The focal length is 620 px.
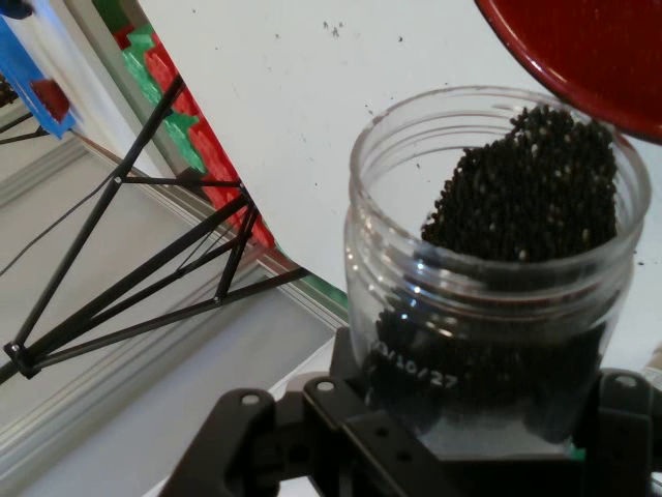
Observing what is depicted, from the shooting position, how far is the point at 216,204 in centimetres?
137.3

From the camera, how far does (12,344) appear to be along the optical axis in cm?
91.6

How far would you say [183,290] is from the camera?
129.5 cm

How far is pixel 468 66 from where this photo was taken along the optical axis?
34.9 cm

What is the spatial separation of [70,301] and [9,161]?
128.3 cm

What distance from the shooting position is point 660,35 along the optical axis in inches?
8.25

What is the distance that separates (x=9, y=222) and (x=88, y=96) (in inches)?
37.58

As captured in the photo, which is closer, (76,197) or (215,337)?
(215,337)

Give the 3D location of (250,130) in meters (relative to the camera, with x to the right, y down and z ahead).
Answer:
(-0.092, -0.134, 0.717)

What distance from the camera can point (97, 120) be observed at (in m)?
1.674

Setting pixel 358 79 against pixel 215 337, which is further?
pixel 215 337

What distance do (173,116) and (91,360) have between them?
499 millimetres

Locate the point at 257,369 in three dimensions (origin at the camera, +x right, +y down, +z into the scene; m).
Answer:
(-0.130, 0.212, 1.094)

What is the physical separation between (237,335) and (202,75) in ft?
1.939

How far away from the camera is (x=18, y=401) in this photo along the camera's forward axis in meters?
1.284

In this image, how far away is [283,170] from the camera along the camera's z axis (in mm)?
708

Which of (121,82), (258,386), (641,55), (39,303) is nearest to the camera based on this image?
(641,55)

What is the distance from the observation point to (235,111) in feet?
2.348

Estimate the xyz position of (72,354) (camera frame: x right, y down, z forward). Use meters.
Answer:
(-0.367, 0.152, 0.896)

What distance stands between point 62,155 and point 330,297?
1933 millimetres

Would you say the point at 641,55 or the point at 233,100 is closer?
the point at 641,55

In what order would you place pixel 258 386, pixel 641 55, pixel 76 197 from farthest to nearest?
1. pixel 76 197
2. pixel 258 386
3. pixel 641 55

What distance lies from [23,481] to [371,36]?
106.2cm
